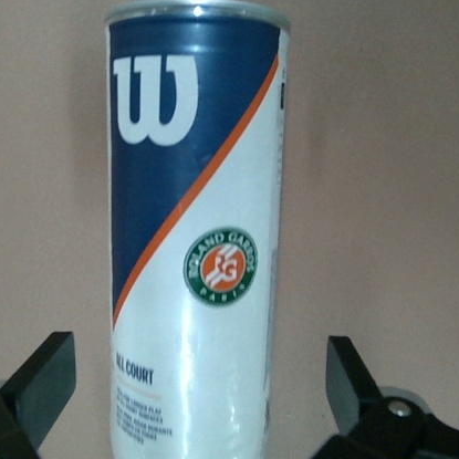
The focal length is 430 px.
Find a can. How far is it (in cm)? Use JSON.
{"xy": [198, 206], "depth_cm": 15.2}
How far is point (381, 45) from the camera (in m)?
0.214
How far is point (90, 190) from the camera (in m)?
0.225
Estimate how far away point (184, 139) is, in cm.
14.8
